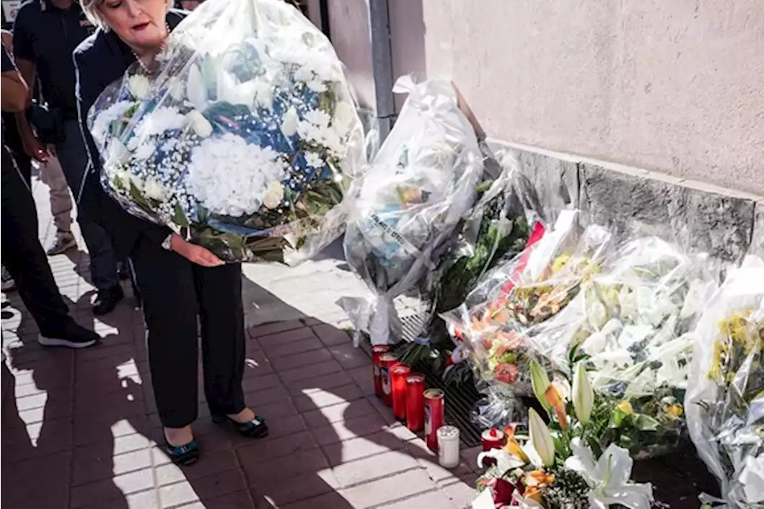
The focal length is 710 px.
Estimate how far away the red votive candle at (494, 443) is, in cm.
249.6
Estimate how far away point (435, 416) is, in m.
2.809
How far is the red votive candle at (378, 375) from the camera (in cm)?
324.2
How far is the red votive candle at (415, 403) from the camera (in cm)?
295.3
